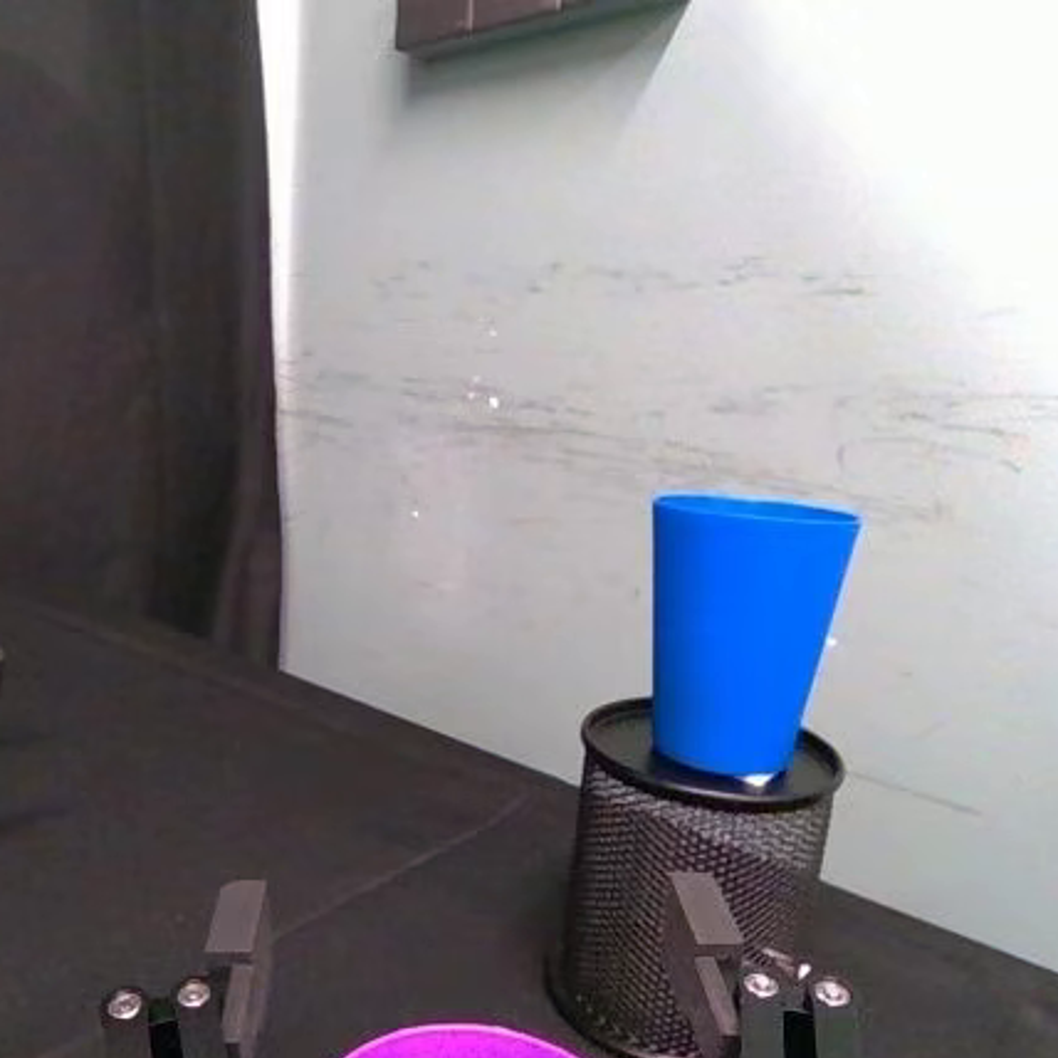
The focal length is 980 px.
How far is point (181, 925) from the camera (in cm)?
37.5
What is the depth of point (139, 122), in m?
0.884
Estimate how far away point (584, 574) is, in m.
0.835
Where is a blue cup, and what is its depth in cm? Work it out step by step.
Pixel: (752, 569)
Opposite edges: (655, 630), (824, 645)
Size in pixels = sqrt((824 - 655)**2 + (645 - 630)**2) = 170 px
Actual size ~ 5.0 cm
Distance = focal length * actual size / size in pixels = 980 * 5.0 / 170 = 28.8 cm
